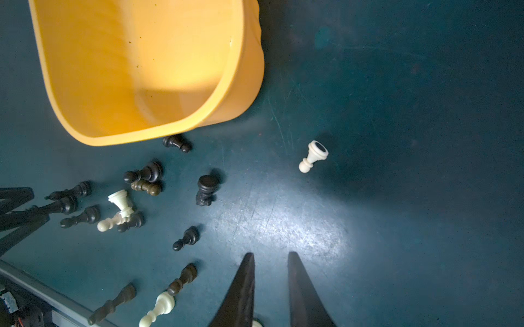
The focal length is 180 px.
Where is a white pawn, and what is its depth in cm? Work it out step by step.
Location: (317, 153)
Opposite edges: (299, 165), (323, 146)
Size in pixels = sqrt((323 - 299)^2 + (165 - 146)^2) = 31 px
Actual size ≈ 2.3 cm
Distance = focal length * actual size / size in pixels = 180 * 2.3 / 31 = 13.4 cm
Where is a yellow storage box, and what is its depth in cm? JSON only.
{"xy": [153, 68], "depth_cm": 18.5}
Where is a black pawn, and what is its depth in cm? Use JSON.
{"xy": [191, 236], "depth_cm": 18.9}
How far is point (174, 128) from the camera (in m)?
0.106
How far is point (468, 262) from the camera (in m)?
0.125
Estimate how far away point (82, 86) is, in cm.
15.1
